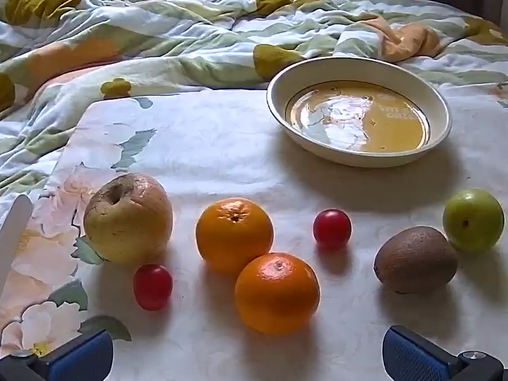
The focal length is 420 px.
Input: To shift the view from the yellow pear-like fruit at x=128, y=218 toward the kiwi, should the camera pan right or left?
Output: right
Input: If the photo is flipped horizontally, on which side of the kiwi would the yellow pear-like fruit at x=128, y=218 appear: right or left?
Output: right
